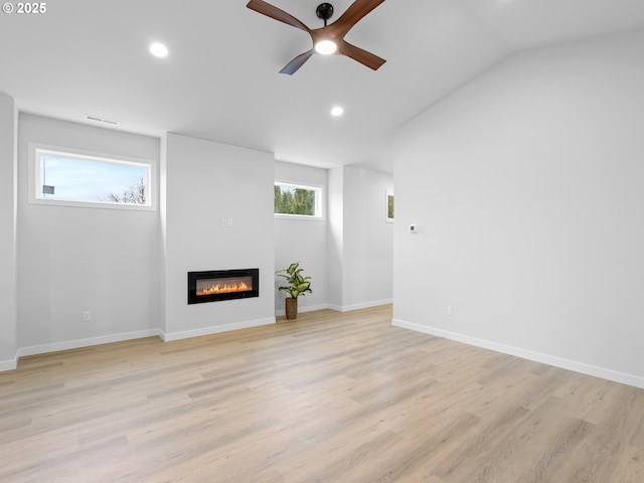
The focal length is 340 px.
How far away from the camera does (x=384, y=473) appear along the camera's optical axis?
1966mm

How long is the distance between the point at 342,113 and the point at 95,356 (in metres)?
4.35

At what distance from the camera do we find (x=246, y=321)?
209 inches

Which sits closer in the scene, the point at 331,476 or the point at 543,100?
the point at 331,476

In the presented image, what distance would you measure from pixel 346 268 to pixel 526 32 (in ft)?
14.5

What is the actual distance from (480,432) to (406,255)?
9.90 ft

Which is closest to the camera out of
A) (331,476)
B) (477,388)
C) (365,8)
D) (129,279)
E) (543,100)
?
(331,476)

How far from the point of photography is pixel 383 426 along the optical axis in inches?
97.0

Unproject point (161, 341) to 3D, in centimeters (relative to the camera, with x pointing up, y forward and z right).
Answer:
(-135, 457, -216)

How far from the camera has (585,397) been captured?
9.68 feet

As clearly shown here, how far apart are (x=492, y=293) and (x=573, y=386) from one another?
1278 mm

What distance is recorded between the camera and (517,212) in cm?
397

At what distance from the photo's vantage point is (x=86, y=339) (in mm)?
4344

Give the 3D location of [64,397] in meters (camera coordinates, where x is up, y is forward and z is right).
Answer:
(-1.35, 2.93, -2.22)

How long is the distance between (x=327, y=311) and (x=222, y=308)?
7.16 feet

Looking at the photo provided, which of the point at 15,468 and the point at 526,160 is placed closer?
the point at 15,468

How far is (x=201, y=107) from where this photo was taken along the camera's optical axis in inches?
161

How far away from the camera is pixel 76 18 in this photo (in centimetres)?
277

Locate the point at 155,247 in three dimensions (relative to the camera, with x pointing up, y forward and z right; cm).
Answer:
(-8, 488, -240)

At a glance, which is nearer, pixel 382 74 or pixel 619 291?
pixel 619 291

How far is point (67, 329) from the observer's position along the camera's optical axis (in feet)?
13.9

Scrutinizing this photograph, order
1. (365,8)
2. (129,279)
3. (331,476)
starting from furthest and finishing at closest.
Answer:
1. (129,279)
2. (365,8)
3. (331,476)

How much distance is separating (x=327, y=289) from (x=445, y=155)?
344cm
